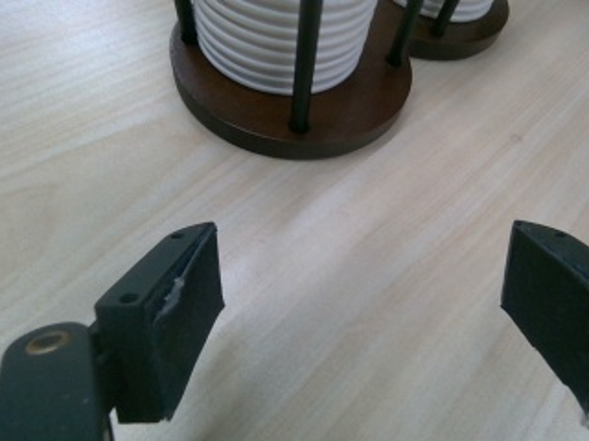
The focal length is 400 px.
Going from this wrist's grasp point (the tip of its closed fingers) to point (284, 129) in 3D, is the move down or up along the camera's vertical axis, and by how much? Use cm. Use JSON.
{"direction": "up", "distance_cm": 4.3}

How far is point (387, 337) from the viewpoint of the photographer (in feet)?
0.434

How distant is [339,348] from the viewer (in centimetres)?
12.9

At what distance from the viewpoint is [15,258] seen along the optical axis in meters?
0.132

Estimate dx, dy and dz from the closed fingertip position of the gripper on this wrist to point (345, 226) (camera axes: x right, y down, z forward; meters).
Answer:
(0.001, -0.005, 0.038)

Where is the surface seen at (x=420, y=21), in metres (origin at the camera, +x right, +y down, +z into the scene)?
(0.065, -0.103, 0.201)

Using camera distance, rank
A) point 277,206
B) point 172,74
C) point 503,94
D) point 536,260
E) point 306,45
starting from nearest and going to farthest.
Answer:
point 536,260
point 306,45
point 277,206
point 172,74
point 503,94

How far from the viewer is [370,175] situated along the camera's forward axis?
0.164 m

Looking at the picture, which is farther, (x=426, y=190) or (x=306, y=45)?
(x=426, y=190)

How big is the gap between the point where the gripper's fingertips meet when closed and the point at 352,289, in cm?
3.2

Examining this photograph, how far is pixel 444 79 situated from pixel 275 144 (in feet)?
0.344

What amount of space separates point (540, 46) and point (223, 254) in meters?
0.224

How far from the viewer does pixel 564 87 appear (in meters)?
0.211

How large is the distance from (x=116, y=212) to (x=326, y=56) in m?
0.096

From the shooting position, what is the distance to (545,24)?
0.787 ft

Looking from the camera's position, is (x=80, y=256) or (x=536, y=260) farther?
(x=80, y=256)

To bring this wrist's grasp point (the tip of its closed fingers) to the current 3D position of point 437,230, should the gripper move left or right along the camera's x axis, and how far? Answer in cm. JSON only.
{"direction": "right", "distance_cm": 3.9}

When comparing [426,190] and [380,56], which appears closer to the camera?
[426,190]

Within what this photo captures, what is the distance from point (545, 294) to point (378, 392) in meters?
0.064

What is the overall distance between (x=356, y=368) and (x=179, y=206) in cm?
8.3

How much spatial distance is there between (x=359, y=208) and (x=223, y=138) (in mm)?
61

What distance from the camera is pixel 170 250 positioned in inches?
3.26

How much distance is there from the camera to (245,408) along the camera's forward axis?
118mm

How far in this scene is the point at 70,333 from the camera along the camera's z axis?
2.58 inches

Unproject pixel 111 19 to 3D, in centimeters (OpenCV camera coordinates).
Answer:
(-8.4, -9.4, 19.1)

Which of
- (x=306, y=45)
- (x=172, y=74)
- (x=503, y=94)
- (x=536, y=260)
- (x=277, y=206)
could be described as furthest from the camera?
(x=503, y=94)

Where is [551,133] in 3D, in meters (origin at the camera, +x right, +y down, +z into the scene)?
(0.129, -0.044, 0.191)
